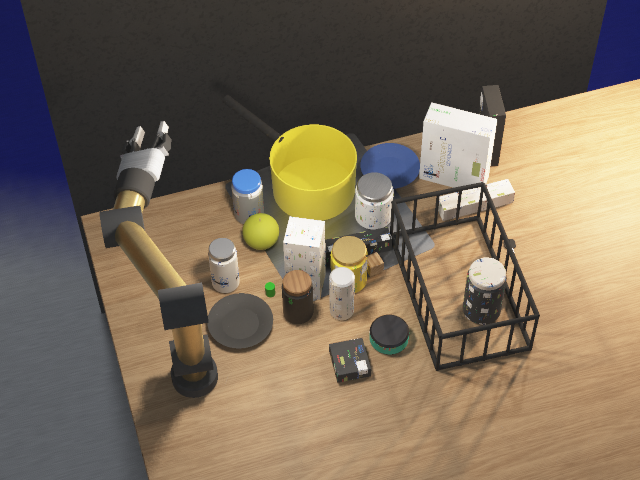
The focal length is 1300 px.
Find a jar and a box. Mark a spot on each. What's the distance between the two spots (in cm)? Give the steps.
Jar: pixel (247, 194), depth ≈ 291.1 cm
Box: pixel (350, 360), depth ≈ 274.5 cm
Gap across the image ≈ 42.3 cm
Depth gap = 291.1 − 274.5 = 16.6 cm
Distance = √(gap across the image² + depth gap²) = √(42.3² + 16.6²) = 45.4 cm
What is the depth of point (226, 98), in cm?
304.4
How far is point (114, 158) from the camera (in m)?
3.36
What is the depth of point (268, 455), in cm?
264.6
